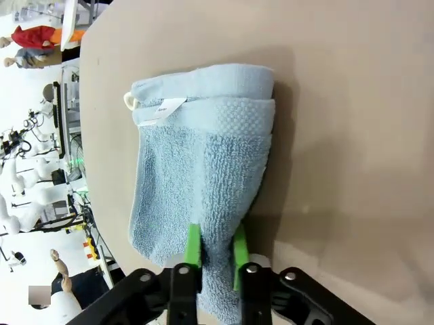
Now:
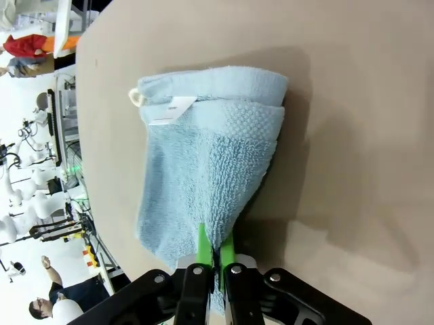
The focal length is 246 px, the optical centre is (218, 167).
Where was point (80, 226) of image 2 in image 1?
[81, 218]
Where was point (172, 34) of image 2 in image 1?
[168, 36]
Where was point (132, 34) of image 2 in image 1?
[132, 34]
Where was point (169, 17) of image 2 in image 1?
[165, 19]
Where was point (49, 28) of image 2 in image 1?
[57, 19]
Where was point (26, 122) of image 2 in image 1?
[32, 113]
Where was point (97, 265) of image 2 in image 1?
[97, 258]
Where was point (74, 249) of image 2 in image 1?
[76, 241]
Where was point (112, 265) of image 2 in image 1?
[112, 258]
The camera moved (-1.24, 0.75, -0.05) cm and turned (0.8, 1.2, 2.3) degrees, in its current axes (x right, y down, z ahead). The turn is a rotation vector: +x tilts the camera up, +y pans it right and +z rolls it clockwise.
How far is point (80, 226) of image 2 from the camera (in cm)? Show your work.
Match in image 1: (81, 218)
Lens distortion: too large to triangulate
Depth by eye ≈ 183.9 cm
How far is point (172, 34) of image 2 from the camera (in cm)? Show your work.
Match in image 1: (168, 36)
Lens distortion: too large to triangulate
Depth by eye ≈ 20.5 cm
